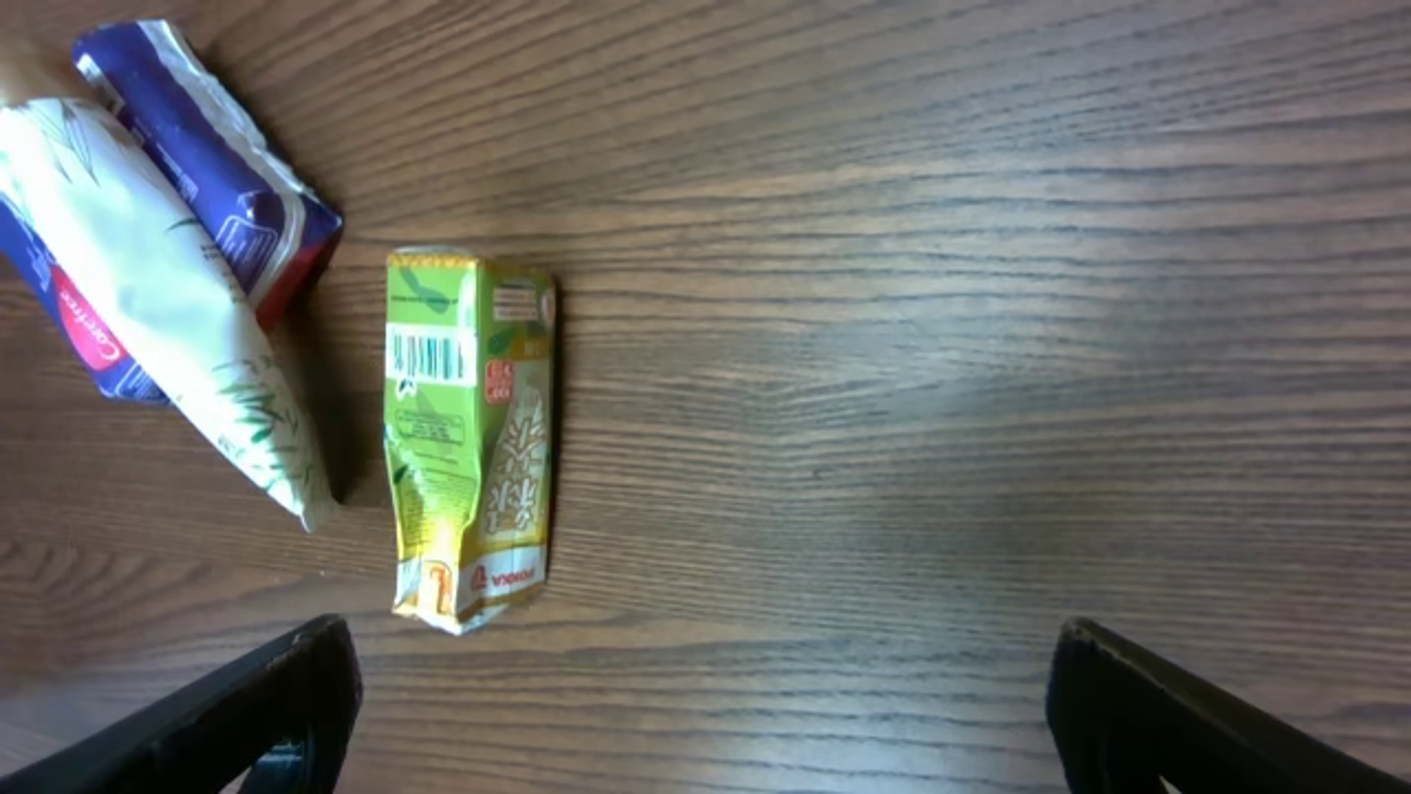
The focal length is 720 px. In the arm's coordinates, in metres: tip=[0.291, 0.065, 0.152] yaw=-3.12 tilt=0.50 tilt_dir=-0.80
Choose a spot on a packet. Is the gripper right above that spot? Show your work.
Packet: at (468, 398)
Going straight down, the gripper lands at: (866, 464)
Error right in the picture ≈ -0.126 m
Error up in the picture ≈ 0.024 m
Picture right, in the arm's axes = (cos(yaw), sin(yaw)) = (cos(-3.12), sin(-3.12)) = (-1.000, -0.022)
Picture up, in the arm's axes = (-sin(yaw), cos(yaw)) = (0.022, -1.000)
Move = error right * picture right + error up * picture up = -0.126 * (-1.000, -0.022) + 0.024 * (0.022, -1.000) = (0.127, -0.021) m
New position = tip + move = (0.291, 0.065) + (0.127, -0.021) = (0.418, 0.044) m
Distance to move = sqrt(0.127^2 + (-0.021)^2) = 0.129 m
Lined up (within 0.02 m)? 0.129 >= 0.02, so no
